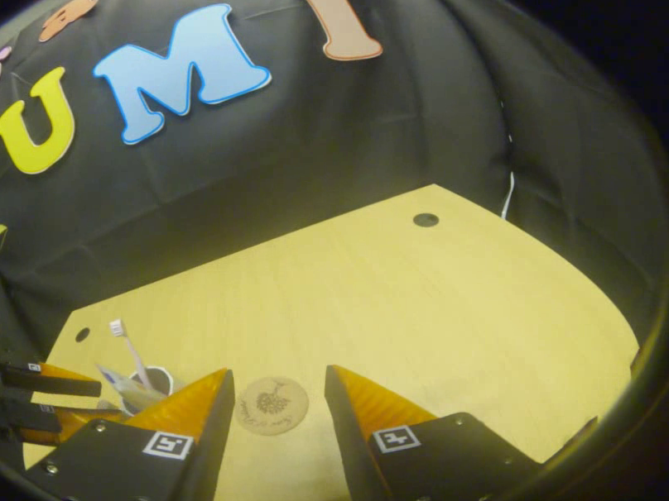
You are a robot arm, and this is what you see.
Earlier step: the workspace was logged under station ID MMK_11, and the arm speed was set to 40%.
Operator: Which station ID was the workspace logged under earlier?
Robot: The workspace was logged under station ID MMK_11.
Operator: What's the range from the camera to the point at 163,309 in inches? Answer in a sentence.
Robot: It's about 18.2 inches away.
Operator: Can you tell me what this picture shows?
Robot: A robot's view of a light wooden table with a round coaster and a cup holding a toothbrush, in front of a black cloth backdrop decorated with big colourful letters.
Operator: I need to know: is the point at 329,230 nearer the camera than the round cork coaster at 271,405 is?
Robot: no
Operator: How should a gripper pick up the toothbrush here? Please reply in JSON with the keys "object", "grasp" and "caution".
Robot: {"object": "toothbrush", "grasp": "close gently on the upper part of the handle, below the bristles, and lift it straight up", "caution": "avoid touching the bristles or tipping the cup"}
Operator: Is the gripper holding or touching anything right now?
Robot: No, the gripper's jaws are open with nothing held between them.
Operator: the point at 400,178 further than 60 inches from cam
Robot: no
